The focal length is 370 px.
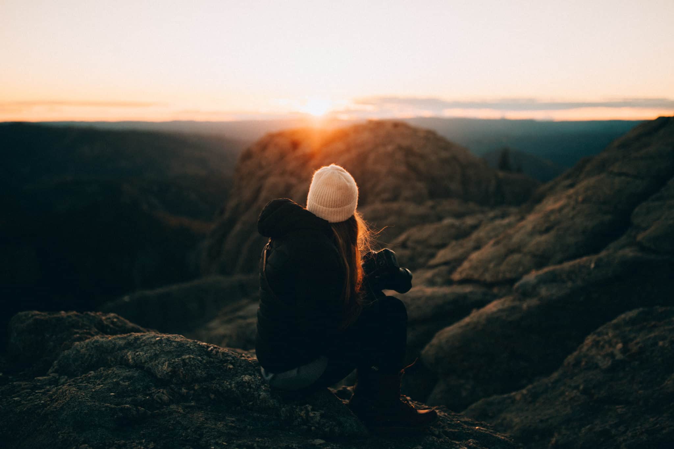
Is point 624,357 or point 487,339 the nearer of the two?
point 624,357

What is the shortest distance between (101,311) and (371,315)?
787 inches

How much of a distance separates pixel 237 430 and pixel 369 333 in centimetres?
163

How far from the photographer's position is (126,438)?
331 cm

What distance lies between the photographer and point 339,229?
12.1ft

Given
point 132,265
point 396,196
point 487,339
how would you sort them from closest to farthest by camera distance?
point 487,339 → point 396,196 → point 132,265

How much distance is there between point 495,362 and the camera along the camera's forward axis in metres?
6.86

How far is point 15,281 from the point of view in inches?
1505

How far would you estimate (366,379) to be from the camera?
419 centimetres

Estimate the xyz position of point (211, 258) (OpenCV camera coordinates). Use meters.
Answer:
(-12.20, 3.32, 36.22)

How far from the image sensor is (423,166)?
96.4 ft

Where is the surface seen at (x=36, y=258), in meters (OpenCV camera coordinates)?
(-37.01, 4.22, 46.06)

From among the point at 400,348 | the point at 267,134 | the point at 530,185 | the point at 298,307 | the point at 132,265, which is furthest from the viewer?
the point at 132,265

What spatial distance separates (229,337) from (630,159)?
12.4m

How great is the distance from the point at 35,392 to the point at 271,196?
1182 inches

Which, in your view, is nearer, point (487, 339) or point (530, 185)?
point (487, 339)

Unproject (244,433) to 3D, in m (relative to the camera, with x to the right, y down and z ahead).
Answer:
(-0.91, 2.05, 3.66)

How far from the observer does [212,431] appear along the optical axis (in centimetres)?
359

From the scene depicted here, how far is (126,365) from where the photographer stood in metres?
4.45

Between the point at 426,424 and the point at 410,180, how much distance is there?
2423 cm

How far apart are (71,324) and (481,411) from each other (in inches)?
259

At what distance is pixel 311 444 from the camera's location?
3656 millimetres
